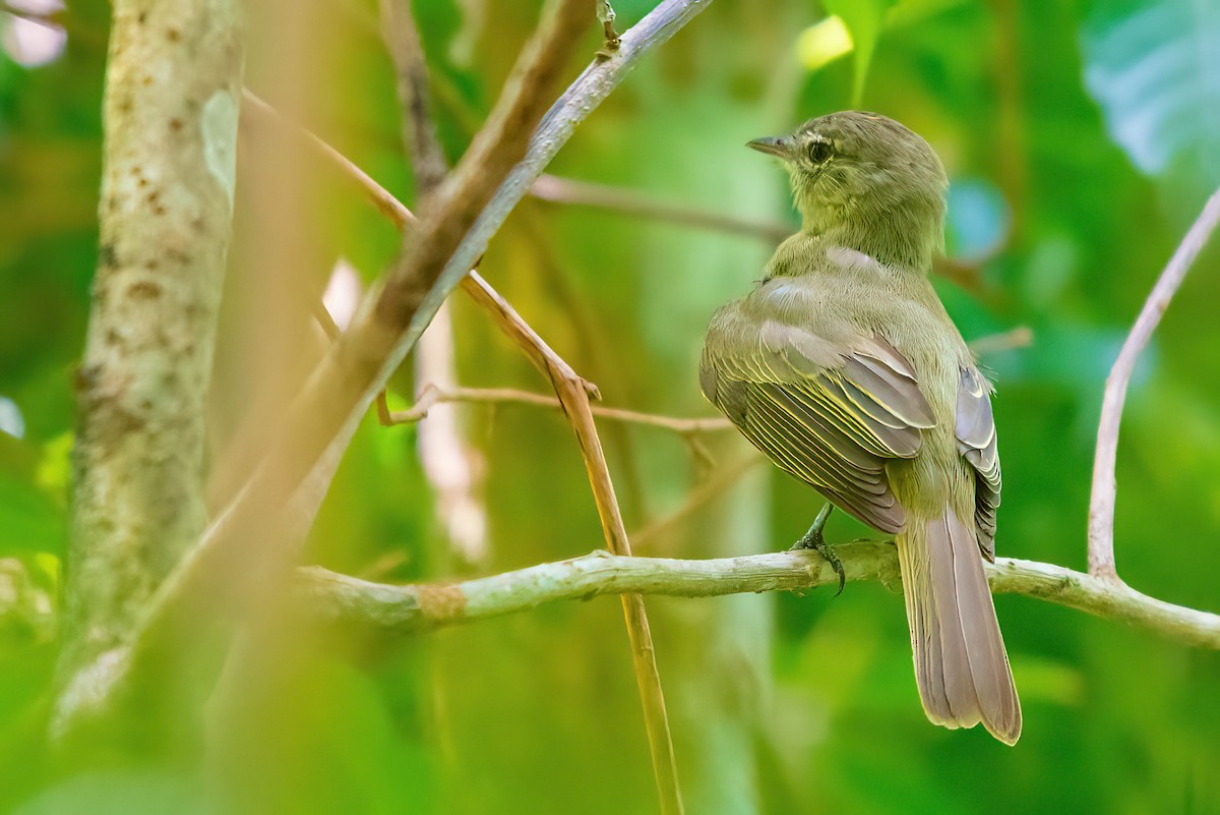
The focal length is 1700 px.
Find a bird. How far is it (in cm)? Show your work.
Location: (879, 394)
Endpoints: (801, 126), (968, 726)
Span in pixels = sqrt((968 - 801)**2 + (726 - 126)**2) = 623 px
Physical span ~ 12.8 cm
Depth = focal length * physical span / span in pixels = 1700 * 12.8 / 623 = 34.9 cm
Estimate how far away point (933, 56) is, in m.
0.440
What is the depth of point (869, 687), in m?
0.379
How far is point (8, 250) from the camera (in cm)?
32.4
